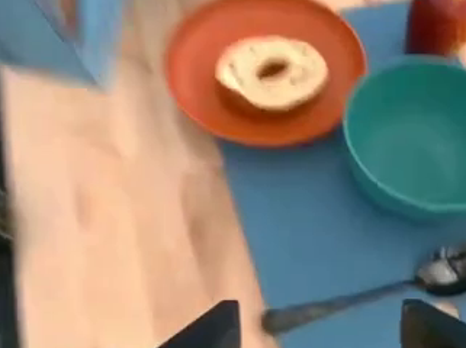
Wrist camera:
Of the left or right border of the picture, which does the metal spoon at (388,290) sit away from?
left

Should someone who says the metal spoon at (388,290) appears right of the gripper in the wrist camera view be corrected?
no

